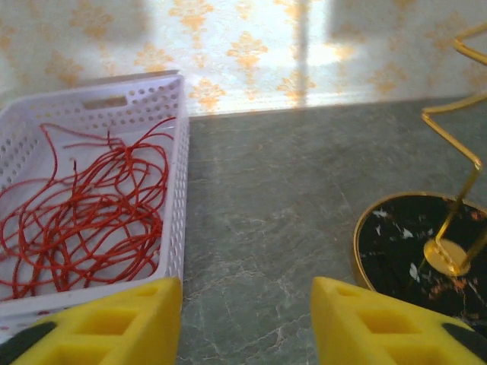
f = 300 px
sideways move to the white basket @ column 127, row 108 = 18.3 cm left
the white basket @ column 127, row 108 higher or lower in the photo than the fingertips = higher
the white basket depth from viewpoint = 45.4 cm
